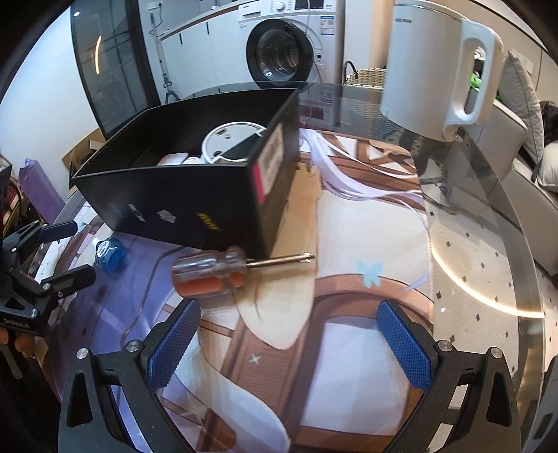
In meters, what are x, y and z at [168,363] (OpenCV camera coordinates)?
(-0.050, 0.050, 0.067)

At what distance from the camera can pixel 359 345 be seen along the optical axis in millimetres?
105

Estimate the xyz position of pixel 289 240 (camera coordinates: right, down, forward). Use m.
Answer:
(0.000, 0.000, 0.148)

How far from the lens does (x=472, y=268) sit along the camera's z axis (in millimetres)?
583

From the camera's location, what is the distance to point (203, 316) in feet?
0.388

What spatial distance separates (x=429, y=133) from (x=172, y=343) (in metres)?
0.376

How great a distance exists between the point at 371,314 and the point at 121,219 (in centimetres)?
19.8

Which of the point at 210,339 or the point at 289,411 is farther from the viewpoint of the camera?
the point at 210,339

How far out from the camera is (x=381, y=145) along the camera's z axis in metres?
0.218

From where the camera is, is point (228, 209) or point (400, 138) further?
point (400, 138)

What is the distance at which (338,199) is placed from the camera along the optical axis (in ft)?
0.552

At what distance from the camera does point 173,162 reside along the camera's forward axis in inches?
7.97

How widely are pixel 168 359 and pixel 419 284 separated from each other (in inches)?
5.85

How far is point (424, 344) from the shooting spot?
65 mm

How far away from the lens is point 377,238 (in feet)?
0.476

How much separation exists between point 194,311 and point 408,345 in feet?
0.343

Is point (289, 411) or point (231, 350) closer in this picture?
point (289, 411)

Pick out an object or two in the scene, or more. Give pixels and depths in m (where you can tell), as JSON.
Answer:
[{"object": "white kettle", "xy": [432, 65]}, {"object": "glass table", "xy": [488, 244]}, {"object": "screwdriver", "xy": [222, 270], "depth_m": 0.113}, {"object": "black box", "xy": [181, 205], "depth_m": 0.107}]
